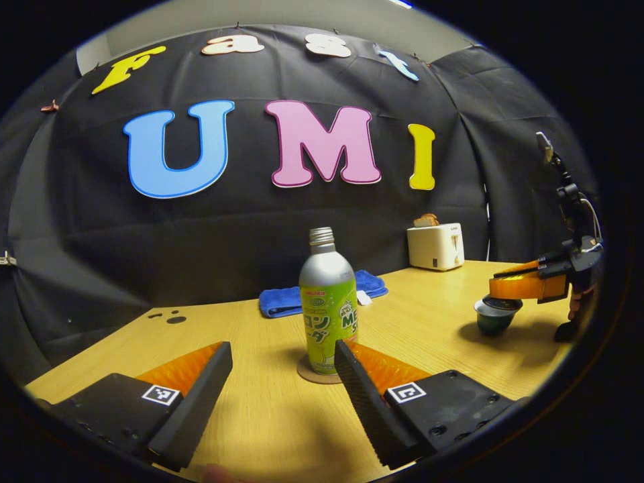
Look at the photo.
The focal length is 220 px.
Query: Depth of point x=125, y=284 from the viewer, in mm? Use a full sentence.
Result: The camera is separated from point x=125, y=284 by 400 mm.
Query: Which has the larger distance to the camera, point x=272, y=137 or point x=319, y=379? Use a full sentence.
Result: Out of point x=272, y=137 and point x=319, y=379, the one further from the camera is point x=272, y=137.
Query: Give me the range from the camera to point x=329, y=98. I need it in mm. Use a full sentence.
Result: The distance from the camera to point x=329, y=98 comes out to 525 mm.
Query: farther from camera: point x=381, y=361 or point x=271, y=343? Use a full sentence.
Result: Between point x=271, y=343 and point x=381, y=361, the one that lies farther from the camera is point x=271, y=343.
Query: Is point x=409, y=123 less than 400 mm out from the lens?
Result: no
Query: Point x=272, y=137 and point x=125, y=284: distance, in mm? Use a full sentence.
Result: The estimated distance from point x=125, y=284 to point x=272, y=137 is 613 mm.
Query: What is the direct line distance between point x=329, y=98 and point x=409, y=123, in mm? Use a full sentence.
Result: Point x=409, y=123 lies at a distance from point x=329, y=98 of about 346 mm.
